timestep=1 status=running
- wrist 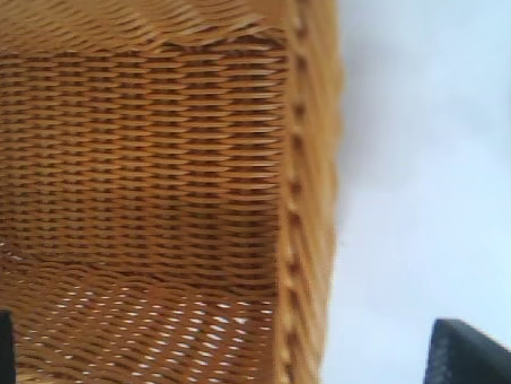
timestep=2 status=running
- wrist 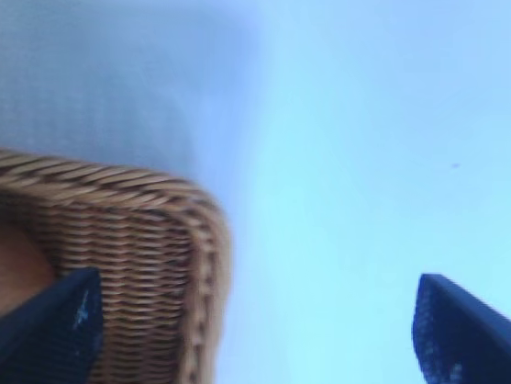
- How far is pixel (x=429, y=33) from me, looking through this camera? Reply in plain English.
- 0.278 m.
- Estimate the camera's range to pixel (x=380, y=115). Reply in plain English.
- Pixel (x=380, y=115) sits about 0.284 m away.
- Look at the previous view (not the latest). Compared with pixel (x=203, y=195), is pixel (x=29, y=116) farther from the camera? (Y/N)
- Y.
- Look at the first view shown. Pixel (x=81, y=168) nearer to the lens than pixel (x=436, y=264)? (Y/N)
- N.
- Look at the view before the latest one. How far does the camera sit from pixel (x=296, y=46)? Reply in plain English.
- Looks like 0.163 m.
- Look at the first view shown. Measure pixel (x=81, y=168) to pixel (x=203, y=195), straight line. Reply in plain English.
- Roughly 0.078 m in a straight line.
